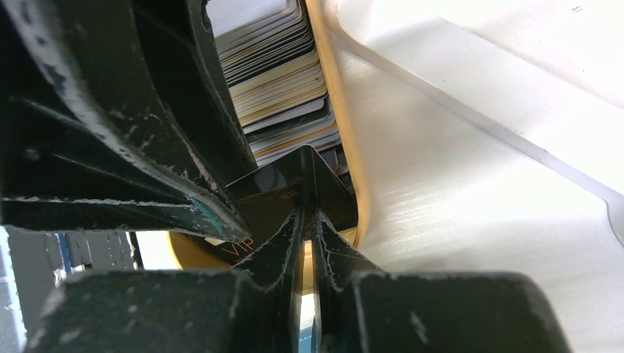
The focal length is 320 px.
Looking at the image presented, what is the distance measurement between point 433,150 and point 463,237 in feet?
0.155

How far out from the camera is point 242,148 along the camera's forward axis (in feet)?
0.407

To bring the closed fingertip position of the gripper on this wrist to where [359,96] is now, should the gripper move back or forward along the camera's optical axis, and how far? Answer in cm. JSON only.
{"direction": "forward", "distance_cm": 2.8}

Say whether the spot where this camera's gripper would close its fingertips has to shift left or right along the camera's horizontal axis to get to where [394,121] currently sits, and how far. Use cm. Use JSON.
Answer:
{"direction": "right", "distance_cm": 4.7}

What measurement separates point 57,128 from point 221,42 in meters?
0.092

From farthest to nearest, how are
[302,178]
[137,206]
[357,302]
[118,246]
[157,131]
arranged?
[118,246]
[302,178]
[137,206]
[157,131]
[357,302]

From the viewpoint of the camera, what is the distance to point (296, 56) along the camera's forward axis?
0.154m

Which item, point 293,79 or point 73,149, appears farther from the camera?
point 293,79

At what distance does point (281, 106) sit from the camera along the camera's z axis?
0.513 feet

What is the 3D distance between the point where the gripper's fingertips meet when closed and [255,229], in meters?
0.028

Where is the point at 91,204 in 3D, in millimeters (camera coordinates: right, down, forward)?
(-70, 8, 102)

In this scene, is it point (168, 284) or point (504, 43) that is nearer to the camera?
point (168, 284)

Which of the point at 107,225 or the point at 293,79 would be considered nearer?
the point at 107,225

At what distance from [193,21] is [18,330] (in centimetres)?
29.9

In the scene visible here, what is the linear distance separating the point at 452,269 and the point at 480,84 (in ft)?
0.302

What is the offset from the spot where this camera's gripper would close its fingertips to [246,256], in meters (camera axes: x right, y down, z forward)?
(-0.033, 0.026, 0.022)

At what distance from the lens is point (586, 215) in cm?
14.7

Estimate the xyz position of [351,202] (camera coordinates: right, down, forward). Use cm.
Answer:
(2.0, 1.2, 15.2)

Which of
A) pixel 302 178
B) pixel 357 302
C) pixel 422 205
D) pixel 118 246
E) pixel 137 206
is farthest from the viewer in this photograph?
pixel 118 246

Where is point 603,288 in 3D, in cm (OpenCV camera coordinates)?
(13.5, 5.1, 14.5)

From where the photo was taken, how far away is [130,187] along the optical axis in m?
0.097

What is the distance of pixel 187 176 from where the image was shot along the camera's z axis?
0.088 meters

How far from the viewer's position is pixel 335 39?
0.567 feet

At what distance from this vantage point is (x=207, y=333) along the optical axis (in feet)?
0.097

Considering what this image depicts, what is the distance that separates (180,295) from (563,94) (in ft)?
0.543

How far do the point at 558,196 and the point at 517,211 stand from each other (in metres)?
0.019

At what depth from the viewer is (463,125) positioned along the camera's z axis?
16.2 cm
